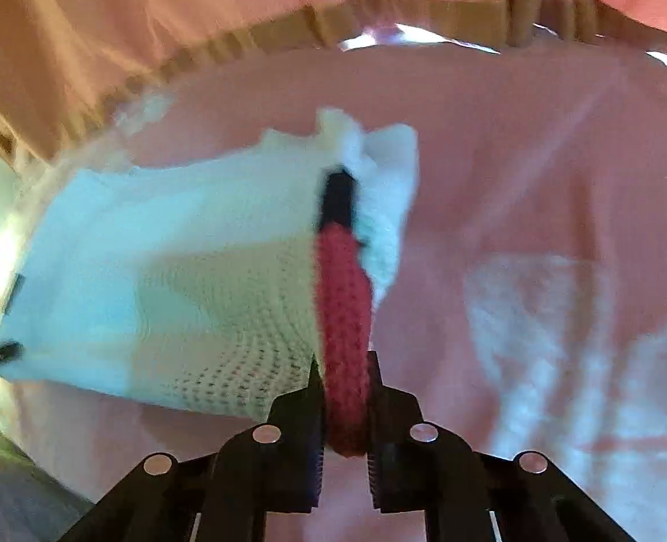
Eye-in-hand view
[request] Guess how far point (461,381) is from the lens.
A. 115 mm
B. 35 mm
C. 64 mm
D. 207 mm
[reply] D. 207 mm
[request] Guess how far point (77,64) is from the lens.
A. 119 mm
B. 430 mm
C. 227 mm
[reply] B. 430 mm
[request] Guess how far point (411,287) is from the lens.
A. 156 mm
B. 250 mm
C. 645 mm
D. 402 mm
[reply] B. 250 mm
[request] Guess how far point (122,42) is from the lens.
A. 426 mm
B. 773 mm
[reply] A. 426 mm
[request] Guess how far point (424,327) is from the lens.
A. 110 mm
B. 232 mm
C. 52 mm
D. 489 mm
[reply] B. 232 mm
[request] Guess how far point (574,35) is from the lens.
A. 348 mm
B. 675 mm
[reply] A. 348 mm
